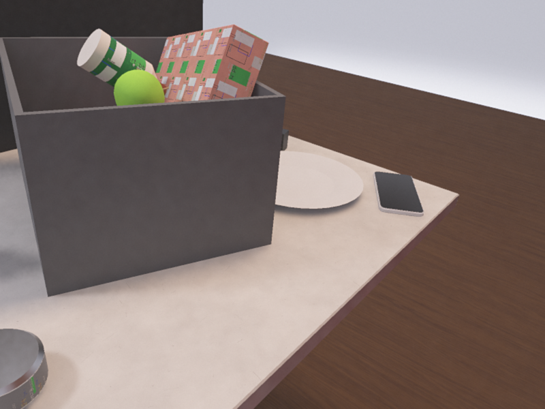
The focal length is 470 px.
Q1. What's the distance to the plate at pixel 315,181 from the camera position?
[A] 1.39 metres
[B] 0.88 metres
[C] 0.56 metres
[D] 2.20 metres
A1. [B]

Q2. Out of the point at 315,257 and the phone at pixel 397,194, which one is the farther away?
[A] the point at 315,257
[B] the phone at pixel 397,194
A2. [B]

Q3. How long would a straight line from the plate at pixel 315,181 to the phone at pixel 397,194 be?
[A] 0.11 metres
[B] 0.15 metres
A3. [B]

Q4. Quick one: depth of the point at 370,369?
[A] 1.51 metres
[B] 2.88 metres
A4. [A]

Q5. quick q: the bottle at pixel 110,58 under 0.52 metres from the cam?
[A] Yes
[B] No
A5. [B]

